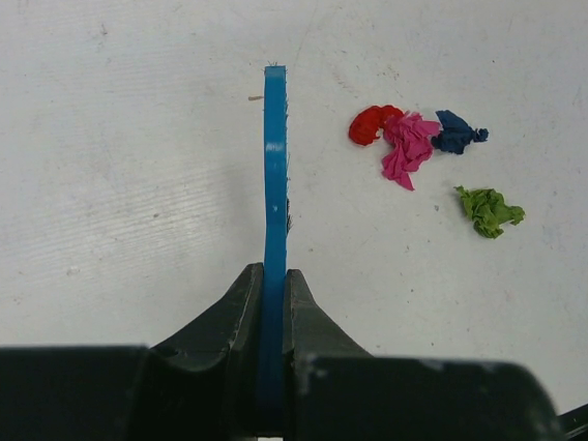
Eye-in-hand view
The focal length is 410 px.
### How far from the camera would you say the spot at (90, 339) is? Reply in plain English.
In this image, the depth of the spot at (90, 339) is roughly 29.3 cm.

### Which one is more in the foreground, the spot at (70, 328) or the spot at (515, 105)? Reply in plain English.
The spot at (70, 328) and the spot at (515, 105) differ in depth, and the closer of them is the spot at (70, 328).

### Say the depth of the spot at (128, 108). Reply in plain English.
Along the camera's viewing axis, the spot at (128, 108) is 31.1 cm out.

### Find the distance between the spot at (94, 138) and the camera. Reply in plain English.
The range from the camera to the spot at (94, 138) is 30.4 cm.

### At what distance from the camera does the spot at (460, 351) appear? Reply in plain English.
The distance between the lens and the spot at (460, 351) is 36.3 cm.

